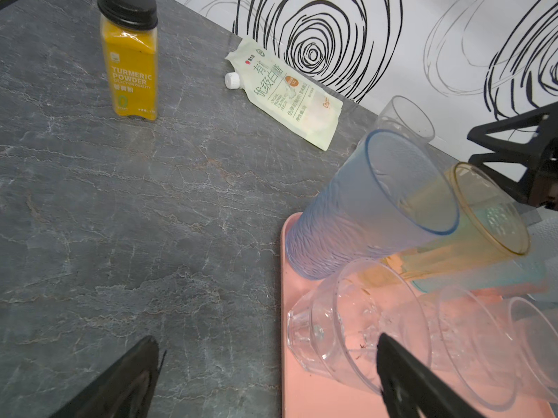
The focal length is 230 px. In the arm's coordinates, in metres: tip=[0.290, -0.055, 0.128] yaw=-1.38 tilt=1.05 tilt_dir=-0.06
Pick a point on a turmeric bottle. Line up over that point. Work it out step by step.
Turmeric bottle: pixel (129, 41)
Going straight down, the gripper lands at: (205, 355)
Offset right in the image ≈ -0.108 m
Offset up in the image ≈ 0.213 m
Image right, in the arm's axes = (cos(yaw), sin(yaw)) = (cos(-1.38), sin(-1.38)) = (0.190, -0.982)
Image up, in the arm's axes = (-sin(yaw), cos(yaw)) = (0.982, 0.190)
Move = offset right × image right + offset up × image up = -0.108 × (0.190, -0.982) + 0.213 × (0.982, 0.190) = (0.189, 0.147) m
Target = tip + move = (0.290, -0.055) + (0.189, 0.147) = (0.479, 0.092) m
Distance to move = √(0.189² + 0.147²) = 0.239 m
Lined up before the move (within 0.02 m)? 0.239 ≥ 0.02, so no
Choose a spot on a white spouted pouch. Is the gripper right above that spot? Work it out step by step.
White spouted pouch: pixel (287, 96)
Going straight down, the gripper lands at: (205, 355)
Offset right in the image ≈ 0.085 m
Offset up in the image ≈ 0.340 m
Image right, in the arm's axes = (cos(yaw), sin(yaw)) = (cos(-1.38), sin(-1.38)) = (0.190, -0.982)
Image up, in the arm's axes = (-sin(yaw), cos(yaw)) = (0.982, 0.190)
Move = offset right × image right + offset up × image up = 0.085 × (0.190, -0.982) + 0.340 × (0.982, 0.190) = (0.350, -0.019) m
Target = tip + move = (0.290, -0.055) + (0.350, -0.019) = (0.640, -0.074) m
Distance to move = √(0.350² + (-0.019)²) = 0.351 m
Lined up (within 0.02 m)? 0.351 ≥ 0.02, so no
